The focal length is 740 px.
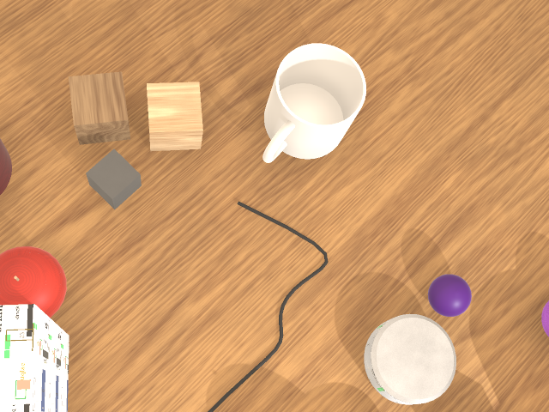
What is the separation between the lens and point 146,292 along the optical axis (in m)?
0.723

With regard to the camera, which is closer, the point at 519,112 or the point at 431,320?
the point at 431,320

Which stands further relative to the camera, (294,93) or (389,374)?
(294,93)

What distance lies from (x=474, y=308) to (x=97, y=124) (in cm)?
42.4

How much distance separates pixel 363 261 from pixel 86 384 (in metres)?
0.298

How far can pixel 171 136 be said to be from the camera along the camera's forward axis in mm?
731

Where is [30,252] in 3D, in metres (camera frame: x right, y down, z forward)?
(-0.218, 0.042, 0.661)

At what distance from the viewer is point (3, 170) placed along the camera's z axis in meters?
0.704

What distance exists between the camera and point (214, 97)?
79.1cm

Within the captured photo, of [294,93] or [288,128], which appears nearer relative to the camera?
[288,128]

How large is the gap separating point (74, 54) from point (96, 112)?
0.106m

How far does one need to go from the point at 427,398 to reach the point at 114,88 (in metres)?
0.423

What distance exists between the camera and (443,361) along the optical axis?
71.0 cm

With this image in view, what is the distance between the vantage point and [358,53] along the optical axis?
831mm

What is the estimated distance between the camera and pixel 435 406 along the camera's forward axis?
0.732m

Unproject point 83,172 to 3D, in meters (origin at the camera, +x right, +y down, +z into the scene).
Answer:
(-0.193, -0.034, 0.748)

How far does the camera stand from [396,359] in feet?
2.310
